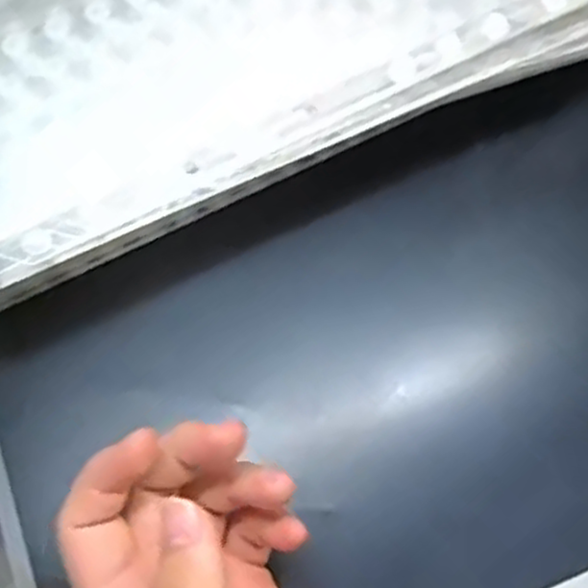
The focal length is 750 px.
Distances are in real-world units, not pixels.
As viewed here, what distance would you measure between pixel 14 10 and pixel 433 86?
0.187 meters

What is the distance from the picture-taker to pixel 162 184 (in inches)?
11.78

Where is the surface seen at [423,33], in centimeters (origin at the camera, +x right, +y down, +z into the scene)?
(5.4, -11.1, 32.7)

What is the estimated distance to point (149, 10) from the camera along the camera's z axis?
0.327m

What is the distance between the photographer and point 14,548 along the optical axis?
298mm

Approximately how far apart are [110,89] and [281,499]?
0.179m

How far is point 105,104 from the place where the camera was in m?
0.306

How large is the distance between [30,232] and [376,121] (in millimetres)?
155

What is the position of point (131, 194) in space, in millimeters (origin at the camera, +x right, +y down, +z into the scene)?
(-65, -39, 295)

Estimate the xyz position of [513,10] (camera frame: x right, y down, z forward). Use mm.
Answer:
(94, -123, 335)

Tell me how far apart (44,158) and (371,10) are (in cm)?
15.3

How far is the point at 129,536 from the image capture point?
9.48 inches

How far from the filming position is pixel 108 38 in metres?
0.319

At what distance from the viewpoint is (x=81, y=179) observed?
11.56 inches

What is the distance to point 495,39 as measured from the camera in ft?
1.094

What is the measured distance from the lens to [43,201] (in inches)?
11.39
